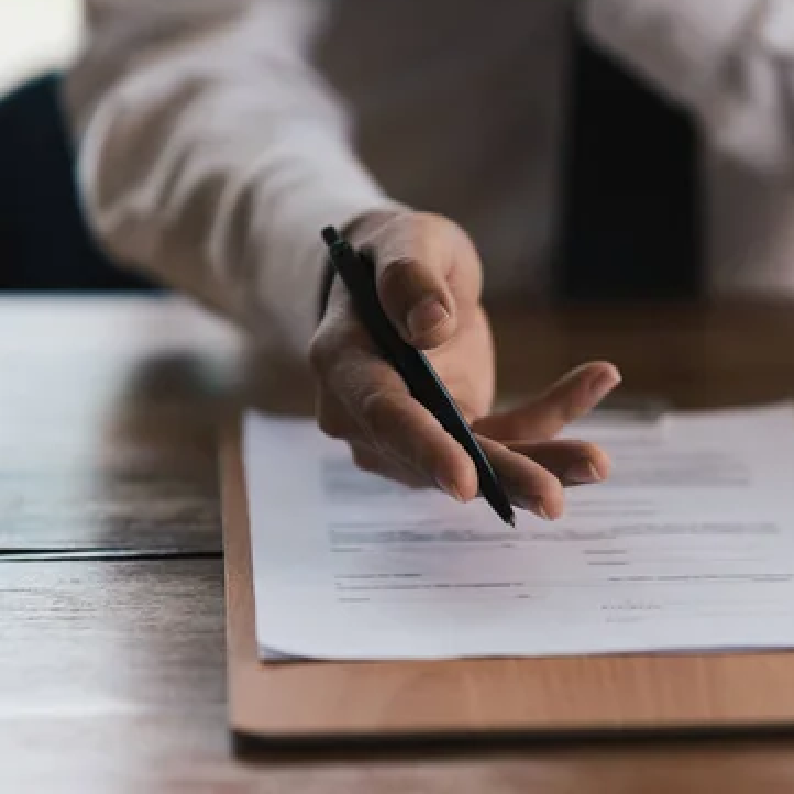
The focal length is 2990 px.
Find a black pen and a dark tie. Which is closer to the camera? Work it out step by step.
Black pen: at (412, 364), depth ≈ 103.0 cm
Dark tie: at (627, 188), depth ≈ 149.0 cm
Comparison: 103.0 < 149.0
Closer to the camera: black pen
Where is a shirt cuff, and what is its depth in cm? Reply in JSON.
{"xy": [304, 254], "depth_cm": 122.2}
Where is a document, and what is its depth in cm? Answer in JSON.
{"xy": [588, 570], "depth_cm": 98.9}
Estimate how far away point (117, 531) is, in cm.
105.4
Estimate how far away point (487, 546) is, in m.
1.014
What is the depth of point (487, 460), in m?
0.985
